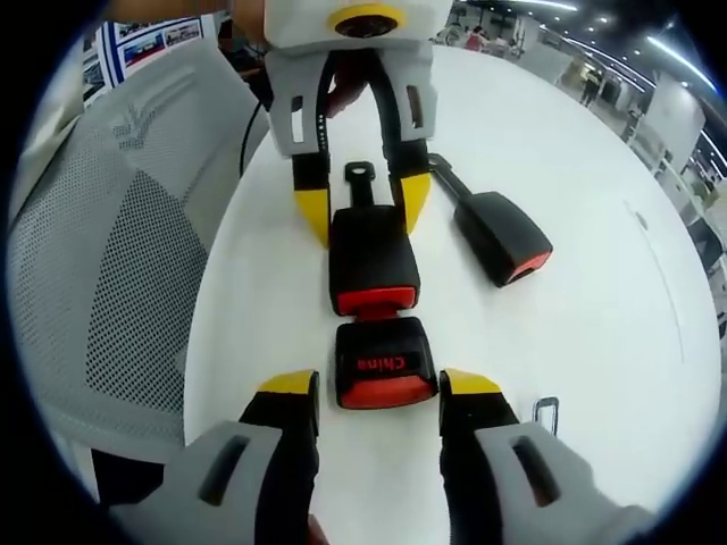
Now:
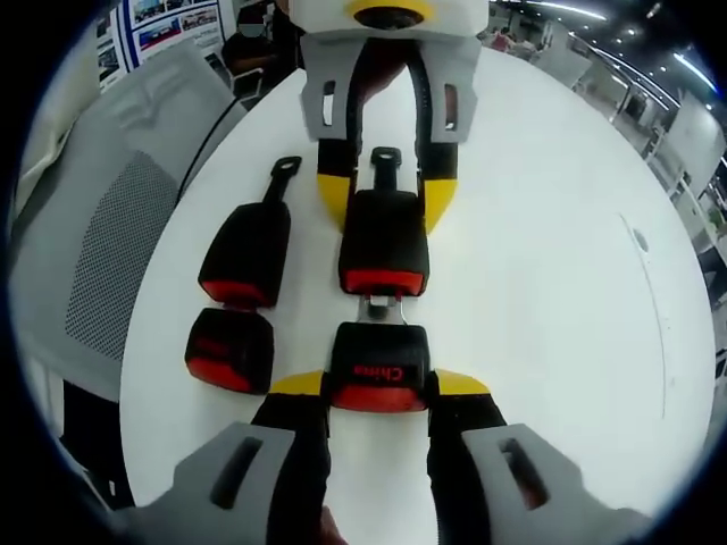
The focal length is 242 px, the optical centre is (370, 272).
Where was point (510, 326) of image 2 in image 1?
[577, 301]
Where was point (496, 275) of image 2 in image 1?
[559, 264]
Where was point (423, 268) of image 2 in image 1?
moved
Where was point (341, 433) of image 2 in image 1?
hidden
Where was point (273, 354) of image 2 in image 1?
hidden
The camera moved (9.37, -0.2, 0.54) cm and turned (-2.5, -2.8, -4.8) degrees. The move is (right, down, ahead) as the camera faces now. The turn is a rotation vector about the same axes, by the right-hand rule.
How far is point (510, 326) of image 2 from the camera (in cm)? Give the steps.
Same point in image 1: (577, 301)
Lens distortion: too large to triangulate
Depth by eye ≈ 14.3 cm
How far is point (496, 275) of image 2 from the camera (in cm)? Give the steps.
Same point in image 1: (559, 264)
Lens distortion: too large to triangulate
Depth by eye ≈ 16.3 cm
